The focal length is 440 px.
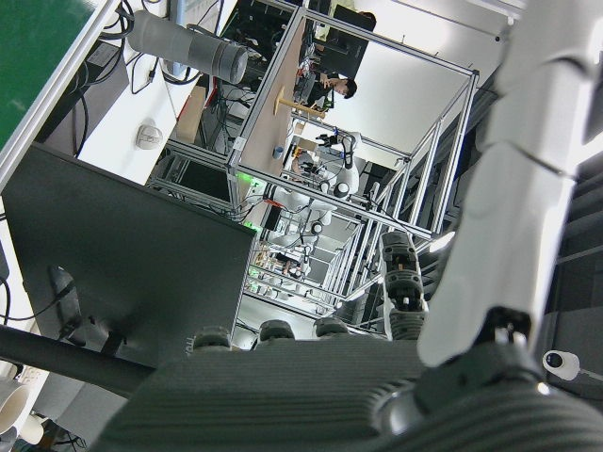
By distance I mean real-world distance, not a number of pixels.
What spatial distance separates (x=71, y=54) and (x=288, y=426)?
29.1 centimetres

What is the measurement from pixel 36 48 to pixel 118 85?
0.587 m

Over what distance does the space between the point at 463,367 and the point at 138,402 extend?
0.192ft

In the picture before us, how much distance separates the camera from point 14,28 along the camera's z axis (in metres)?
0.225

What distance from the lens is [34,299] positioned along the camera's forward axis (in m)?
0.659

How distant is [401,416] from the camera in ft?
0.243

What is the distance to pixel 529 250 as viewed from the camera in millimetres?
71

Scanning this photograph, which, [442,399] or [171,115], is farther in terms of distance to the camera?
[171,115]

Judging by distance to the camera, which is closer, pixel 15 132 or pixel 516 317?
pixel 516 317

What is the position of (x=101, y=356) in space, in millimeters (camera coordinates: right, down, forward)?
(-278, 176, 601)

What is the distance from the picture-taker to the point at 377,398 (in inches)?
3.11

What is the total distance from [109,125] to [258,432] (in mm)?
978

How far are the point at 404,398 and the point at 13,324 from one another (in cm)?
88.7

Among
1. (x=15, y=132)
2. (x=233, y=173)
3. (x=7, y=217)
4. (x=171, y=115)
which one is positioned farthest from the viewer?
(x=233, y=173)

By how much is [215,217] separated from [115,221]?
0.127 metres

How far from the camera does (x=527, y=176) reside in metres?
0.072

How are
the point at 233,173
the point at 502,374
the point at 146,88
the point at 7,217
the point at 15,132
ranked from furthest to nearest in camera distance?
the point at 233,173 > the point at 146,88 > the point at 7,217 > the point at 15,132 > the point at 502,374

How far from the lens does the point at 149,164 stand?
3.998ft

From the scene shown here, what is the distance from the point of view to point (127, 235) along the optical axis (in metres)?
0.515

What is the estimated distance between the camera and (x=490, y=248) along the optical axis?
73mm

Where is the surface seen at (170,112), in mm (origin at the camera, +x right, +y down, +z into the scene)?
(-377, -331, 1239)

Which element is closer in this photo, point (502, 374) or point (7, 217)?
point (502, 374)

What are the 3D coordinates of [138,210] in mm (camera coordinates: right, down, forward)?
(-183, -21, 489)
